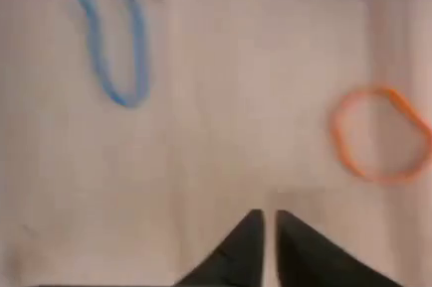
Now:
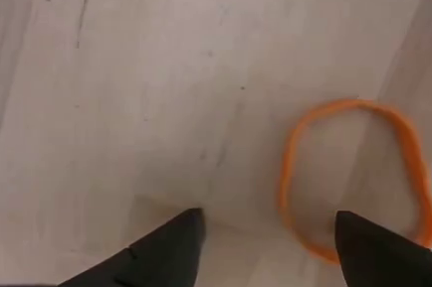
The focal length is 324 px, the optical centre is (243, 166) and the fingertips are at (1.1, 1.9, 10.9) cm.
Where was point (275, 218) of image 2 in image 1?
[345, 170]
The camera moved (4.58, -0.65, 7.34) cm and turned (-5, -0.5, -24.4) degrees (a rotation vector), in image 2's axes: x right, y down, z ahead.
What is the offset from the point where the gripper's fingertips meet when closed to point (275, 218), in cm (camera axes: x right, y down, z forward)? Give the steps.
In image 1: (345, 170)
Lens distortion: small
With the camera's turn undone = (345, 170) rotated by (5, 0.5, 24.4) degrees = (343, 185)
Disparity in x = 343 - 275 = 68 px
Pixels from centre = 343 - 243 = 100 px
Depth = (focal length * move right - pixels from centre * move ahead) / disparity = (324 * 4.58 - 100 * 7.34) / 68 = (1483.92 - 734) / 68 = 749.92 / 68 = 11.0 cm
Right of the camera = (x - centre x) * depth / focal length = (275 - 243) * 11.0 / 324 = 1.1 cm
Down from the camera = (y - centre y) * depth / focal length = (218 - 166) * 11.0 / 324 = 1.8 cm
From the fingertips = (right, down, depth) - fingertips = (1.1, 1.8, 11.0) - (1.1, 1.9, 10.9) = (0.0, -0.1, 0.1) cm
Would closing now pinch that exact spot? yes
